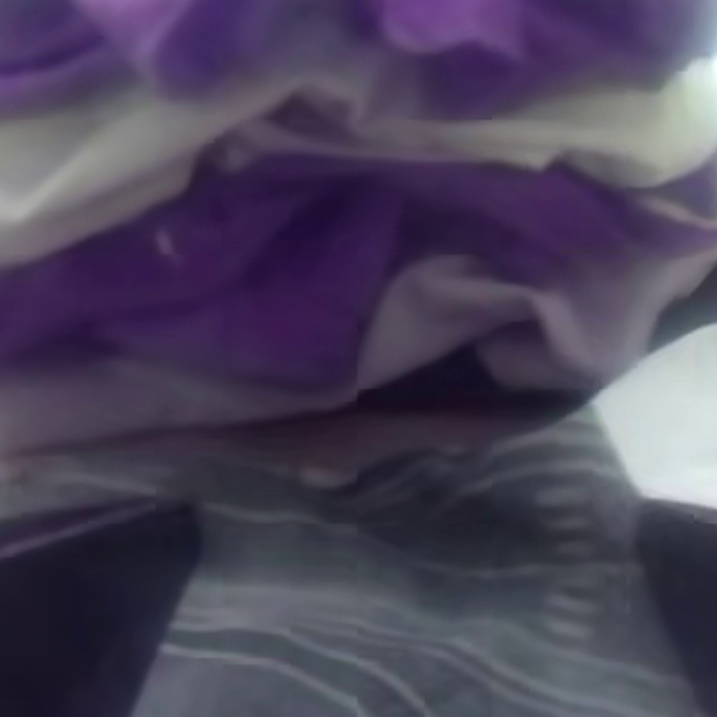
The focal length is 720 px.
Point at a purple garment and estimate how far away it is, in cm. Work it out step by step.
Position in the image: (232, 287)
Edge pixels: (304, 158), (305, 387)
Size in pixels = sqrt((305 - 304)^2 + (387 - 158)^2) = 229 px
Actual size ≈ 5.9 cm
Distance = focal length * actual size / size in pixels = 720 * 5.9 / 229 = 18.6 cm
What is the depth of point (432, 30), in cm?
13.2
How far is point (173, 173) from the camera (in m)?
0.163
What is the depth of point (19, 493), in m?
0.193
